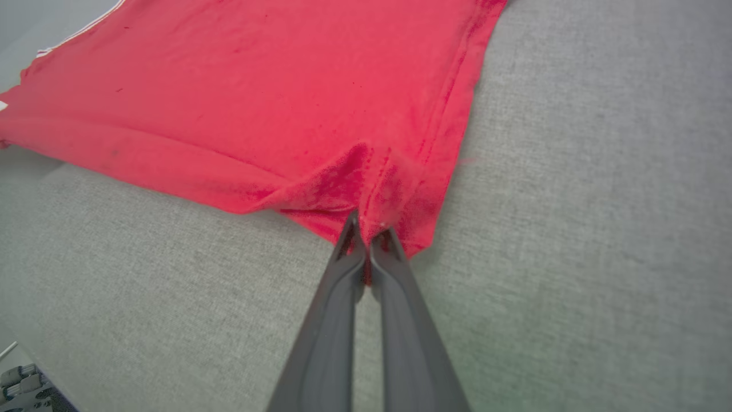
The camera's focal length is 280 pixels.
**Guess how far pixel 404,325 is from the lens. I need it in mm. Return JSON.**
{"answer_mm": 63}

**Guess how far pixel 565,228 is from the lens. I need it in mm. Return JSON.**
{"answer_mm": 115}

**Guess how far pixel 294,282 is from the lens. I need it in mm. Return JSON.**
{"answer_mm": 128}

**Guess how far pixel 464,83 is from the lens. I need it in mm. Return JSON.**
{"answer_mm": 153}

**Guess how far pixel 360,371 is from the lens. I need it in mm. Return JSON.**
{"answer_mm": 109}

